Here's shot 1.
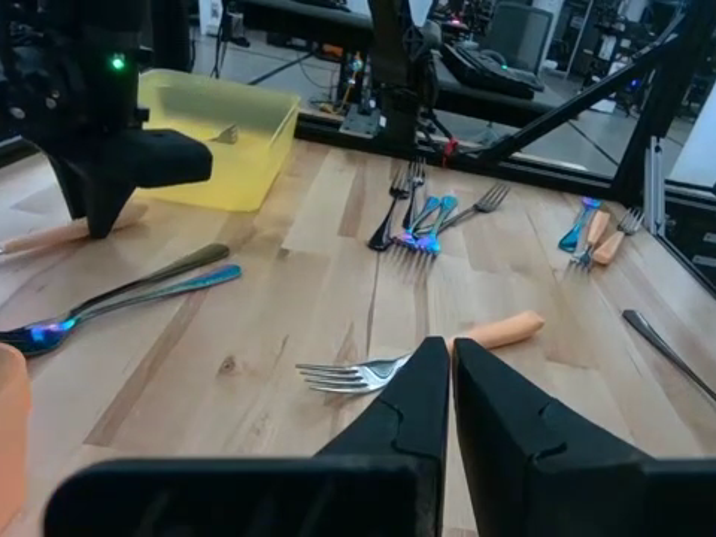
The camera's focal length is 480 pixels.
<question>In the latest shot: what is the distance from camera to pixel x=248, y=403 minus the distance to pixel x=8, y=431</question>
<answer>8.8 cm.</answer>
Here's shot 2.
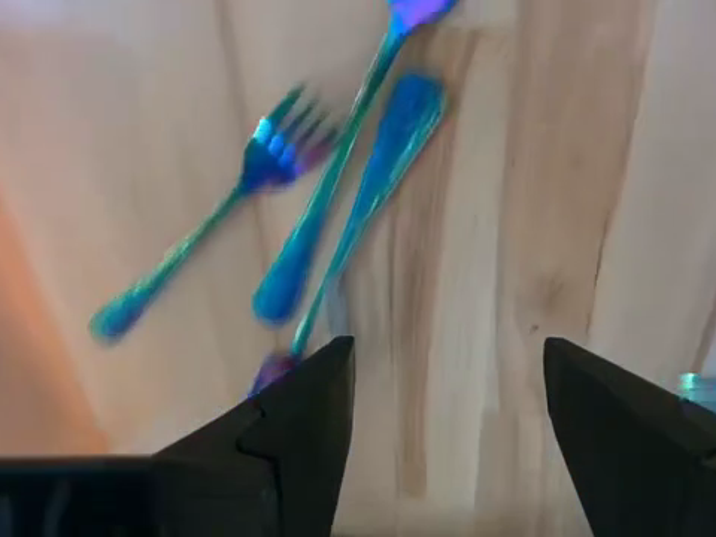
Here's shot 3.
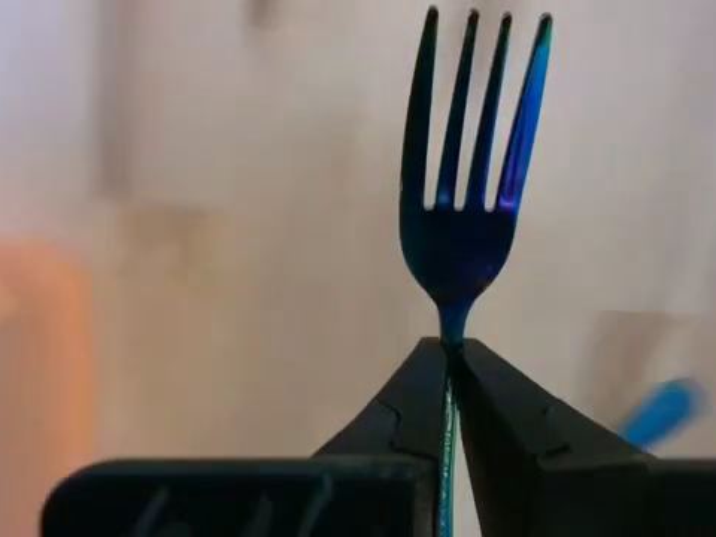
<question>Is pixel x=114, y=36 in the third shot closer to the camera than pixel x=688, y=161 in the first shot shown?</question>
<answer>Yes.</answer>
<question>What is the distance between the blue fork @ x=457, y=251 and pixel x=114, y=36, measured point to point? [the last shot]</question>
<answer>12.6 cm.</answer>
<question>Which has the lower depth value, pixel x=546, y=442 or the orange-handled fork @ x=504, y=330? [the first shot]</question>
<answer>Pixel x=546, y=442.</answer>
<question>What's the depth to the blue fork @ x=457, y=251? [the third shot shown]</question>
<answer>10.1 cm.</answer>
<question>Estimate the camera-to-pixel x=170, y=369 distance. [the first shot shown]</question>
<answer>29.7 cm.</answer>
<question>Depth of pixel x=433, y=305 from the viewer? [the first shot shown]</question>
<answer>39.4 cm.</answer>
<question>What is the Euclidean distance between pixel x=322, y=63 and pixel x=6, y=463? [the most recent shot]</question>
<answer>17.9 cm.</answer>
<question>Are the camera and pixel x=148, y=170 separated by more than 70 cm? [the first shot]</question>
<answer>No.</answer>
